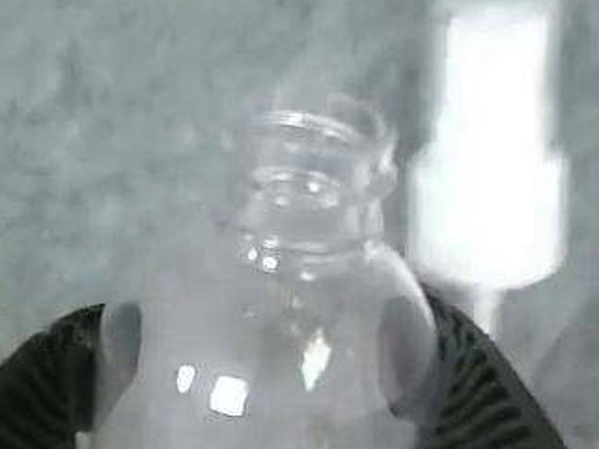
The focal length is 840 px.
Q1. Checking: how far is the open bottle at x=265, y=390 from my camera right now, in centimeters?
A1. I'd say 11.0 cm.

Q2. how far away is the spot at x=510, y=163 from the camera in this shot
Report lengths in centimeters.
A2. Its depth is about 13.3 cm.

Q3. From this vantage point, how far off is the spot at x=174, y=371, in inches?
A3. The spot at x=174, y=371 sits about 4.4 in away.

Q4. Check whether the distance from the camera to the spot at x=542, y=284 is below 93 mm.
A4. no

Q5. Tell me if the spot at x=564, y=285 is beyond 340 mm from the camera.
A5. no

